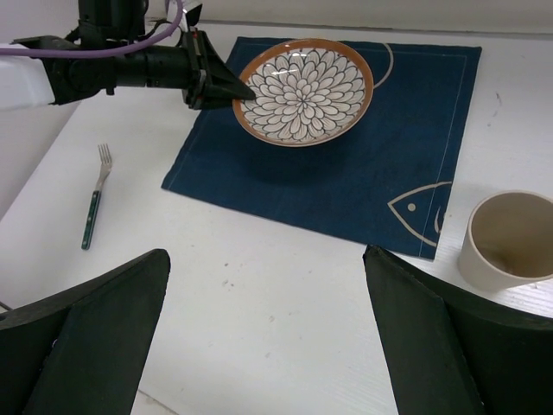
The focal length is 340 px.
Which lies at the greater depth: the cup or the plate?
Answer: plate
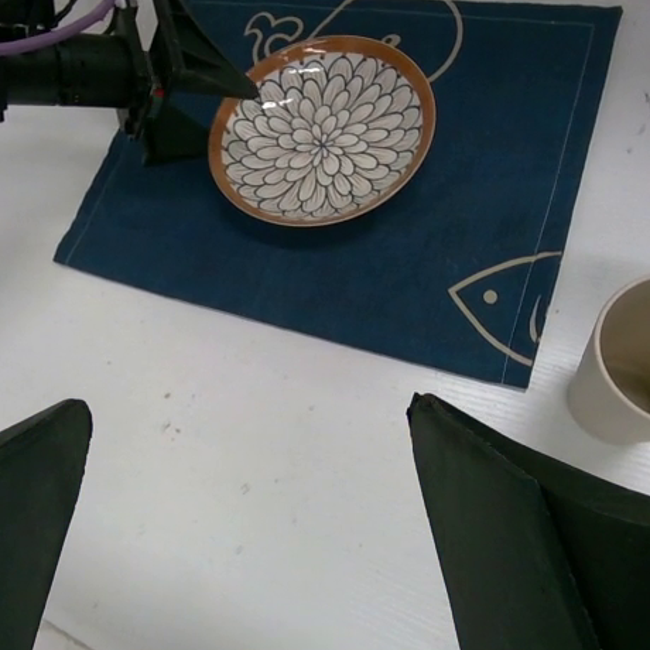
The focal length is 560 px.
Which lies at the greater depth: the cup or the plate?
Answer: plate
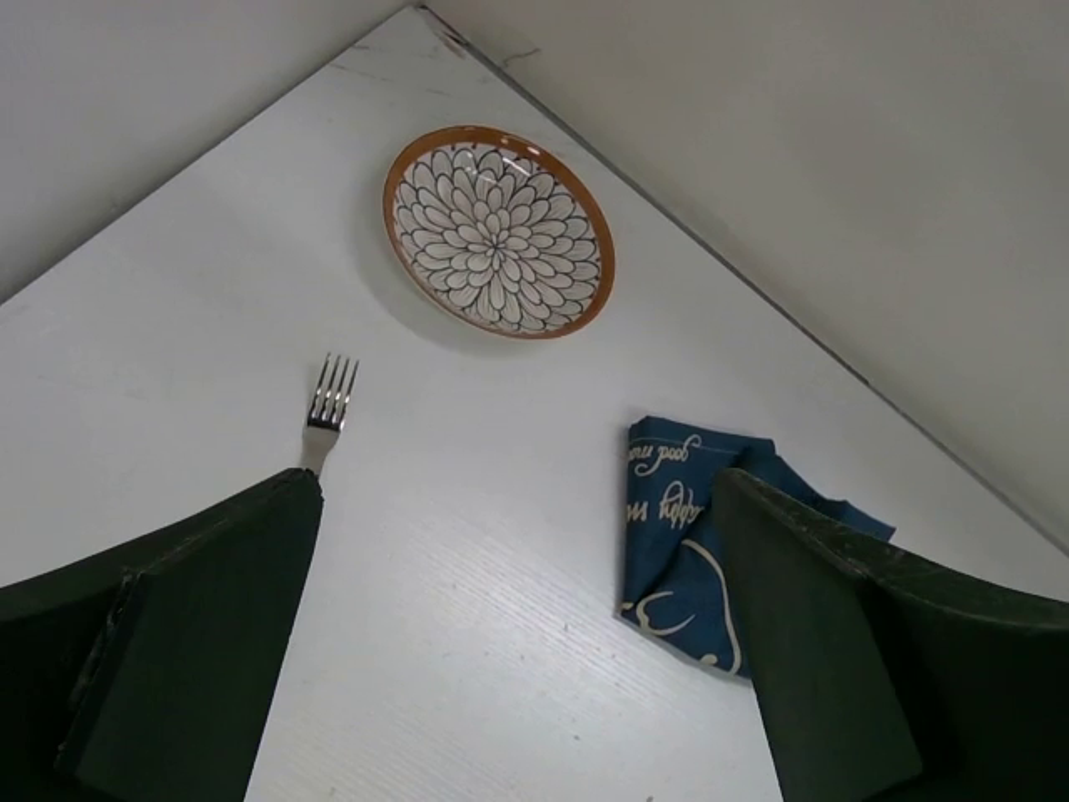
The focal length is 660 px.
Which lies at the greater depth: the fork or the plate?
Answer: plate
